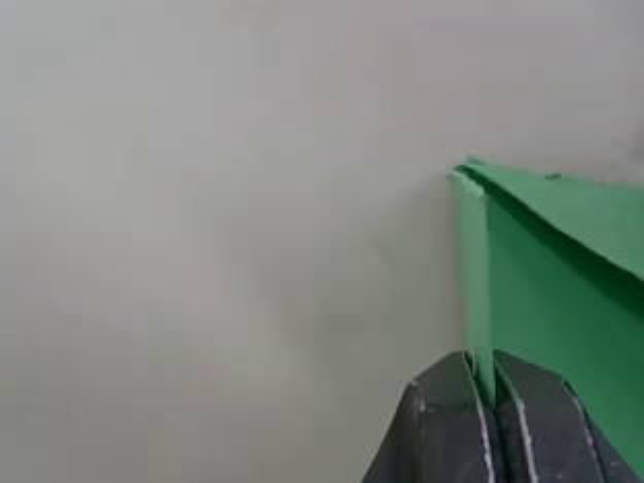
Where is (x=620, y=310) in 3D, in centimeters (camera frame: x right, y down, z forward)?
(4.9, 1.1, 13.0)

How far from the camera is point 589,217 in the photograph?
0.457 feet

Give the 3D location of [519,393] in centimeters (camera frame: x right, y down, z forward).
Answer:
(1.9, 1.5, 7.6)

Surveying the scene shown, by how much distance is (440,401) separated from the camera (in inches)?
2.98

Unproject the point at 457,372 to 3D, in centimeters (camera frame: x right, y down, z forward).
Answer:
(1.4, 1.4, 8.5)

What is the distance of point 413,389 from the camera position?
80 mm

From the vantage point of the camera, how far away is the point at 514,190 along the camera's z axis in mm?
144

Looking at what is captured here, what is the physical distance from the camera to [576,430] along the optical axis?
7.0 cm

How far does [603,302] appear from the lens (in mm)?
130

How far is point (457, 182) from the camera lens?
15.0 centimetres

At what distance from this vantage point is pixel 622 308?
0.426 feet

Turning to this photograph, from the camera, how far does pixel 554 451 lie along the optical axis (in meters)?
0.07
